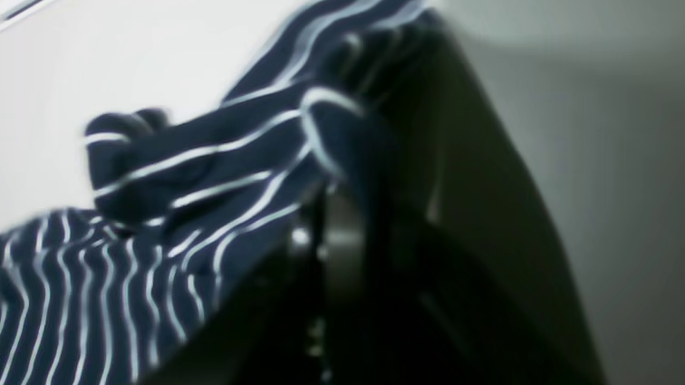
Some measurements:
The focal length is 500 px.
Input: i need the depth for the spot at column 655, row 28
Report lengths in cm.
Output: about 18.1 centimeters
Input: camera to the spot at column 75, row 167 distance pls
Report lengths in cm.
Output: about 36.3 centimeters
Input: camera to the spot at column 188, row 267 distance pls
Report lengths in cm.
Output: about 24.4 centimeters
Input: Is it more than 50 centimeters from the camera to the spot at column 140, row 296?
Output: nope
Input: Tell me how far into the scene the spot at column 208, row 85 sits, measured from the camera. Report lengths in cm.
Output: about 31.3 centimeters
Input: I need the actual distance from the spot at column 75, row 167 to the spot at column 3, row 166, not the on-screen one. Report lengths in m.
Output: about 0.115 meters
